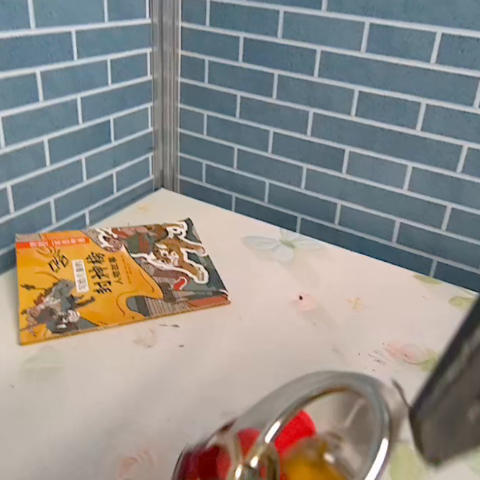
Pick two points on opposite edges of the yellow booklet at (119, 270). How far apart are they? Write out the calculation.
True span ≈ 22.2 cm
Endpoints: (19, 290), (206, 253)
Span in the image = √((206 - 19)² + (290 - 253)²) = 191 px
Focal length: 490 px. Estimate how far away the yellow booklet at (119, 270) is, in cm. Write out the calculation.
Distance from the camera = focal length × true span / span in the image = 490 × 22.2 / 191 = 57.0 cm
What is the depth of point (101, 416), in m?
0.43
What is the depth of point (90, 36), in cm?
67.3
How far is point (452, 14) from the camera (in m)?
0.59
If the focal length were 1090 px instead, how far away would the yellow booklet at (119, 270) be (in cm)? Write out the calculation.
Distance from the camera = focal length × true span / span in the image = 1090 × 22.2 / 191 = 126.7 cm
